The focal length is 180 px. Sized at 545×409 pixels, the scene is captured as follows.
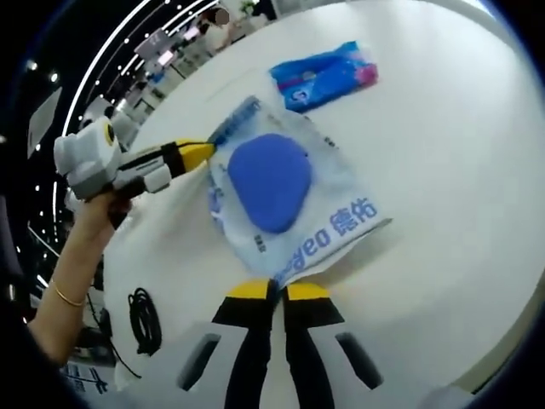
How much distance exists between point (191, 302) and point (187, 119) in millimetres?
381

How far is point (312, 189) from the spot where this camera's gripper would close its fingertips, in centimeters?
6.6

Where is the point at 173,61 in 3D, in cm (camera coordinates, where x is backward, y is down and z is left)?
(-194.3, -229.7, 169.6)

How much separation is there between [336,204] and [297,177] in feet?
0.129

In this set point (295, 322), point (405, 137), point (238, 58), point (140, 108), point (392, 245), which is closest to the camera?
point (295, 322)

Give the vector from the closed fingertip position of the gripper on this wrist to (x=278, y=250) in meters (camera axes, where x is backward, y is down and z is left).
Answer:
(-0.004, -0.019, 0.010)

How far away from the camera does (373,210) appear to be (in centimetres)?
10.0

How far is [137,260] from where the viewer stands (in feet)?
0.806

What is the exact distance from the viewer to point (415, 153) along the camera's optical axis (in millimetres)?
113

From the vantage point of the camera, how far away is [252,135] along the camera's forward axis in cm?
19.4

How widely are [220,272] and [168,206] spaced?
0.157 meters

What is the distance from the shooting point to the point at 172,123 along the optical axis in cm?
42.1

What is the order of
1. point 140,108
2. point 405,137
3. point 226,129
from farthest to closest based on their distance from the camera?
point 140,108 → point 226,129 → point 405,137

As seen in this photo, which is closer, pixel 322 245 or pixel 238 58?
pixel 322 245

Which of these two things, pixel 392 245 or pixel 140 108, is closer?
pixel 392 245

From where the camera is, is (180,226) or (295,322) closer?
(295,322)

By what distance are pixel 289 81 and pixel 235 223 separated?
0.181 metres

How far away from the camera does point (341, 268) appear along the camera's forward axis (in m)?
0.112

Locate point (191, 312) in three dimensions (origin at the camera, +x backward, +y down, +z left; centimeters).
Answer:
(-15.2, 12.0, 9.2)

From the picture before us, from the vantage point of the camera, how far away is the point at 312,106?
0.184 metres

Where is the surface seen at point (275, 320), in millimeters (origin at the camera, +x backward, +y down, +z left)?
(-116, 91, 1)

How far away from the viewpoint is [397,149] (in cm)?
12.3

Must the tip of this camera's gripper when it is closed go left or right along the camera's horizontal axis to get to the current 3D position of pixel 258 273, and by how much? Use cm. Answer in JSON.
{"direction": "left", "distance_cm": 2.5}

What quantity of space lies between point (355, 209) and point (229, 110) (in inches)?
10.33

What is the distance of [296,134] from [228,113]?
16.6 centimetres

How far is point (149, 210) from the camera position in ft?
0.914

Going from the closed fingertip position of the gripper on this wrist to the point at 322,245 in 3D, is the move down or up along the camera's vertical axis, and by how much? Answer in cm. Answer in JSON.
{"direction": "up", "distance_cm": 2.8}
